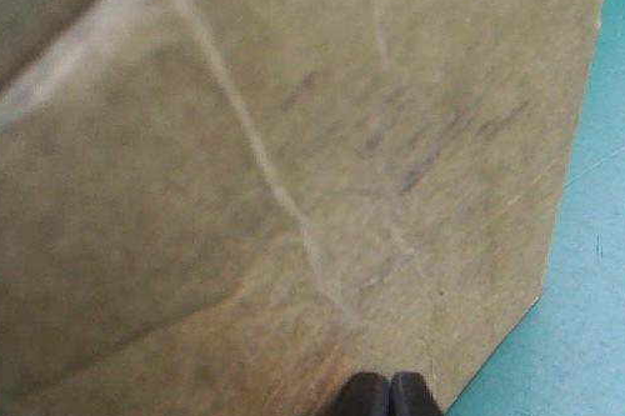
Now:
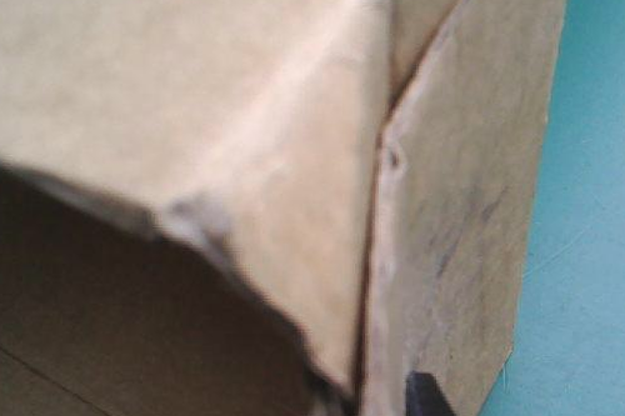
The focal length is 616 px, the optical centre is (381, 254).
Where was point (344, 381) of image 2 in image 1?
moved
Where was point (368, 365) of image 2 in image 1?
moved
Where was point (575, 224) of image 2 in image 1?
out of view
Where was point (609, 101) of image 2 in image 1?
out of view
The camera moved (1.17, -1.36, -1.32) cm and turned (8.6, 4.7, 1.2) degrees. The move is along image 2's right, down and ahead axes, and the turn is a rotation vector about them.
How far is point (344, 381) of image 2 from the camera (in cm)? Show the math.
In image 1: it moved, so can't triangulate
Depth by eye ≈ 8.0 cm
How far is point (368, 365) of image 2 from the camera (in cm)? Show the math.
In image 1: it moved, so can't triangulate
Depth by eye ≈ 8.4 cm
